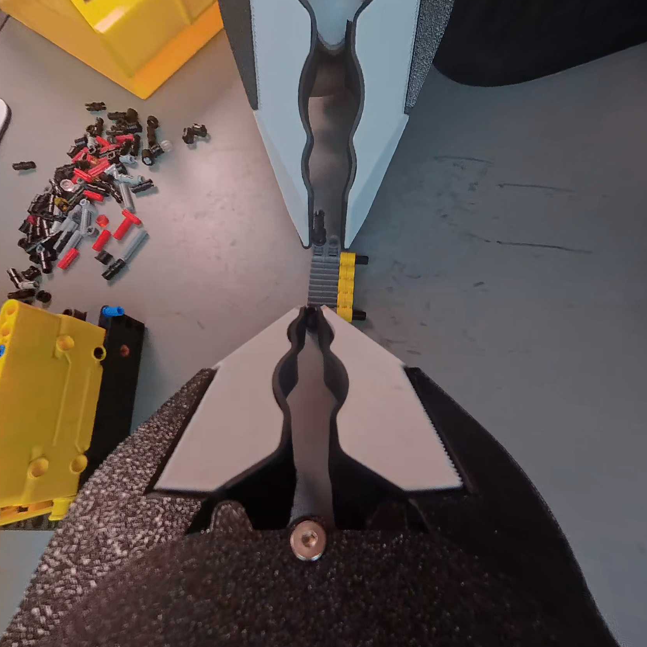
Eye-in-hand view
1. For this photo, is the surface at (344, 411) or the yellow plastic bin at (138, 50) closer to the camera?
the surface at (344, 411)
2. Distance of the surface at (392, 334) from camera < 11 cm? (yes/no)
no
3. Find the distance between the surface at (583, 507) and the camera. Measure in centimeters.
around 12.5 cm
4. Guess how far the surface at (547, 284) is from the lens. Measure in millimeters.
around 160 mm
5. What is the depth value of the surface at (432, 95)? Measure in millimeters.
around 215 mm
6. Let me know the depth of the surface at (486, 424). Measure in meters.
around 0.141 m
